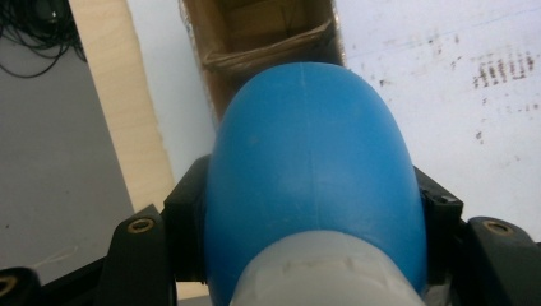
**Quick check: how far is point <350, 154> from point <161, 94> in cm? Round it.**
~36 cm

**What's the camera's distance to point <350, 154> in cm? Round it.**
7 cm.

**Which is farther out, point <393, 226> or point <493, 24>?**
Point <493, 24>, by depth.

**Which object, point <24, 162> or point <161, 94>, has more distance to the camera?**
My answer is point <24, 162>.

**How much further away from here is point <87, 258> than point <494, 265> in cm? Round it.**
Around 112 cm, I think.

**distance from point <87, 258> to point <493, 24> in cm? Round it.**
It's about 148 cm.

